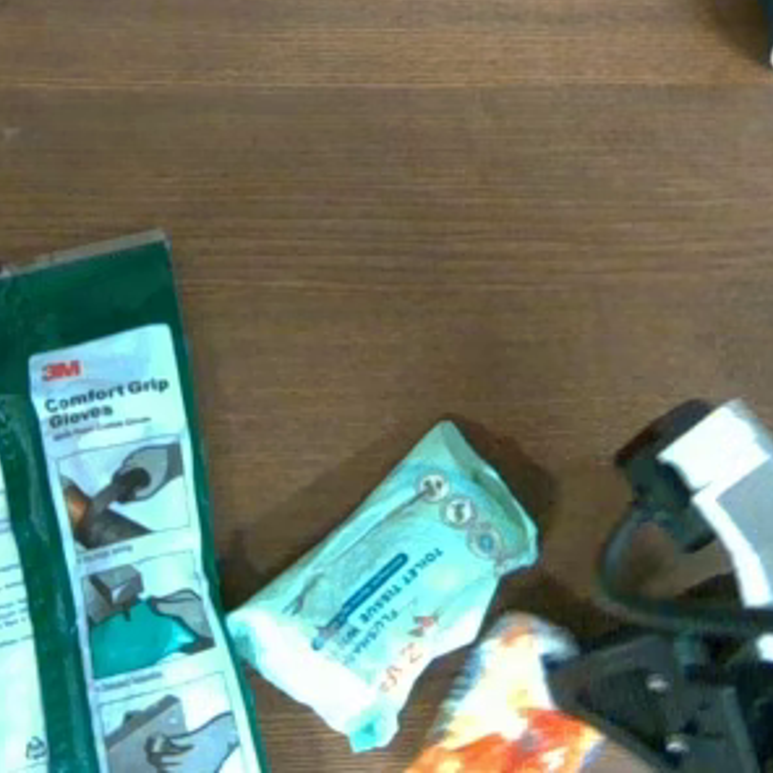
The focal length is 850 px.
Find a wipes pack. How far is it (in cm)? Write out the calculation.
Location: (377, 601)
Opposite edges: (290, 696), (509, 494)
Size in the image = sqrt((509 - 290)**2 + (696 - 494)**2) = 298 px
Real size ~ 11.5 cm
Distance from the camera = focal length * real size / size in the image = 850 * 11.5 / 298 = 32.8 cm
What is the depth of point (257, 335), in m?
0.38
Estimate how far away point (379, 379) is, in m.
0.38
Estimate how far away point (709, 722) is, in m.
0.25
